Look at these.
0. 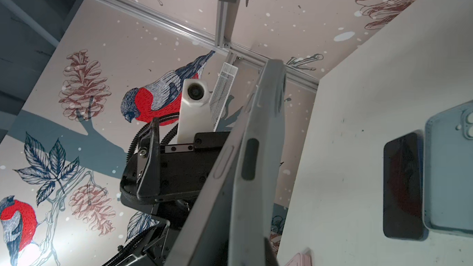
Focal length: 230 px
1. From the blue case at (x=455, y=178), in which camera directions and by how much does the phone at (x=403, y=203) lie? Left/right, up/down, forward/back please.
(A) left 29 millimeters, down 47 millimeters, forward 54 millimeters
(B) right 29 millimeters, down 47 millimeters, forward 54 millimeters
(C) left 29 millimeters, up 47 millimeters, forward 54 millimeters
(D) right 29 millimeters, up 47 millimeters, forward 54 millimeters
(A)
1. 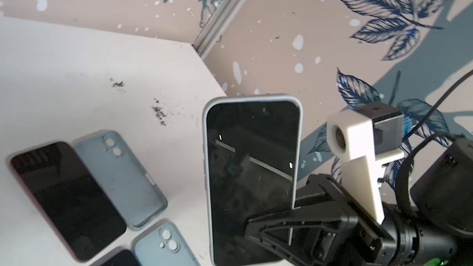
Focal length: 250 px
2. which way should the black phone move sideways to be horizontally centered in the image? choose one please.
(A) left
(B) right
(B)
